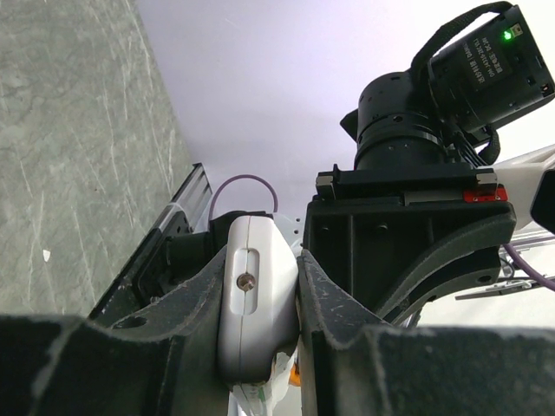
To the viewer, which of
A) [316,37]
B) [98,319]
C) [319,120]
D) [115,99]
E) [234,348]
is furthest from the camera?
[319,120]

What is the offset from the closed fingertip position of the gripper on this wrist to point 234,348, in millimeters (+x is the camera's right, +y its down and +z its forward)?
(-8, 17, -54)

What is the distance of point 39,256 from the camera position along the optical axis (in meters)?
0.310

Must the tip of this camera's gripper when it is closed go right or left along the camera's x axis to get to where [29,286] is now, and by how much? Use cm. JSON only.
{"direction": "left", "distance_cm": 19.1}

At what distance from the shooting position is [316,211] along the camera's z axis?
0.197 m

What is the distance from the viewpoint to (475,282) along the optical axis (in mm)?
207

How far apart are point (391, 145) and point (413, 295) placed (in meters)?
0.088

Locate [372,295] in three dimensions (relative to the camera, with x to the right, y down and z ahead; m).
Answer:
(0.045, 0.042, 0.176)

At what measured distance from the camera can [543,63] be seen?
0.198 meters

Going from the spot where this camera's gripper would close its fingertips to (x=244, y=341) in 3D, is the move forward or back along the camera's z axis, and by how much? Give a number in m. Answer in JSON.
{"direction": "back", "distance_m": 0.054}

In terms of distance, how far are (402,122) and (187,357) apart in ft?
0.671

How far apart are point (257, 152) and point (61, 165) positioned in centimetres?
43.6

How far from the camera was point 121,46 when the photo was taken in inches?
21.10

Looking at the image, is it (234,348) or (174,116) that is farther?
(174,116)

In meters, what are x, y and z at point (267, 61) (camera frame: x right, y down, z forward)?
(-0.018, -0.266, 0.682)

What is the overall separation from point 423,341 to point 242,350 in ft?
0.217

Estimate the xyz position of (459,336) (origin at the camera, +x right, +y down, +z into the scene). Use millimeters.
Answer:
(19, 13, 37)

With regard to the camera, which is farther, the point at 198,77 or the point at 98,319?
the point at 198,77

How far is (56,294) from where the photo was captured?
12.60 inches

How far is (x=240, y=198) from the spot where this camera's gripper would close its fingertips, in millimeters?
661

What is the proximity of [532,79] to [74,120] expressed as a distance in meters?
0.400

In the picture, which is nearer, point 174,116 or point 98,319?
point 98,319

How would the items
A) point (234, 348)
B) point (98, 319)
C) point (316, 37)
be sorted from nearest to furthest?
point (234, 348) → point (98, 319) → point (316, 37)

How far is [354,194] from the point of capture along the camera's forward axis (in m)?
0.203

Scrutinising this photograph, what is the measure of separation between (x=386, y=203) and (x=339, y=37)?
562mm

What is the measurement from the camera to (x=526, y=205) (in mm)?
203

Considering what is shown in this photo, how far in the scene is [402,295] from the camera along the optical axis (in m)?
0.179
